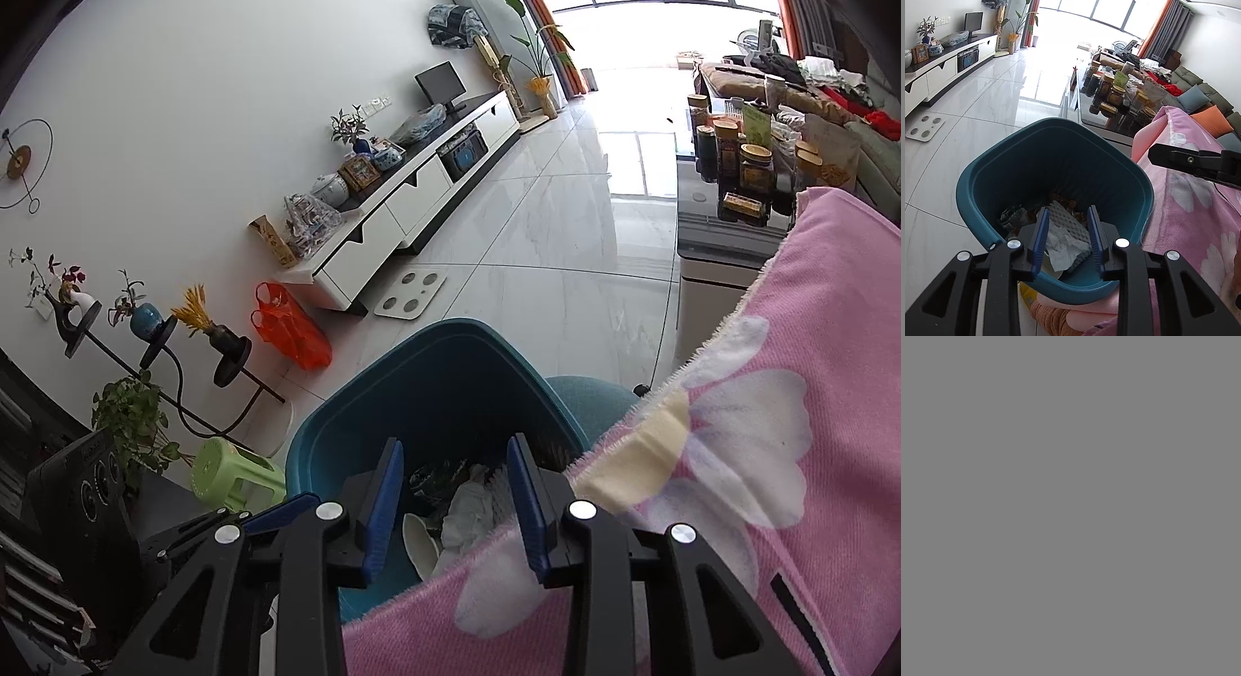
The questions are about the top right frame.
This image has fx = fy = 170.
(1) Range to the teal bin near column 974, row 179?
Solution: 0.145 metres
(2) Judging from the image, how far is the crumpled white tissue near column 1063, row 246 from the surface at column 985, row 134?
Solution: 1.018 metres
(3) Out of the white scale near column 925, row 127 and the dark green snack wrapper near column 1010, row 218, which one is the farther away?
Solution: The white scale
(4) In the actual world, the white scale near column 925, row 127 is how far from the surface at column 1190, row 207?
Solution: 1.420 metres
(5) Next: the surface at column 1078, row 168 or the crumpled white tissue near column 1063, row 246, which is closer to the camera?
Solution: The crumpled white tissue near column 1063, row 246
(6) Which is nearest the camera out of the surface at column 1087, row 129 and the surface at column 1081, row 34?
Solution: The surface at column 1087, row 129
